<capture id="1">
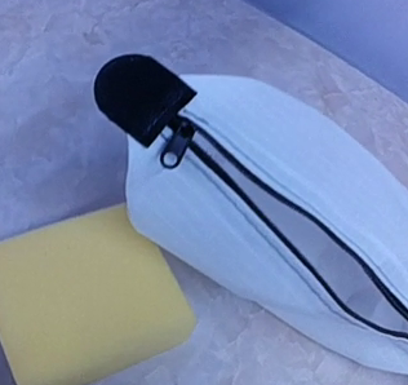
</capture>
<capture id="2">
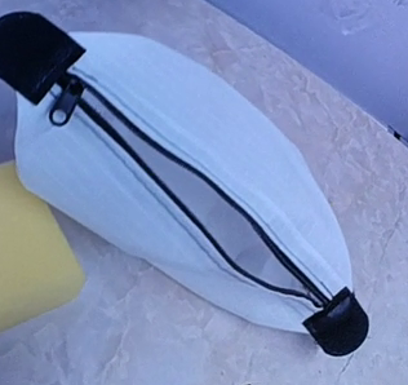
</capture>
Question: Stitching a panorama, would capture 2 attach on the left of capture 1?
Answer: no

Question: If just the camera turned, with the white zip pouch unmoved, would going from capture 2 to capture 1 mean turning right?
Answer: no

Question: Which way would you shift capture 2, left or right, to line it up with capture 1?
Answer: right

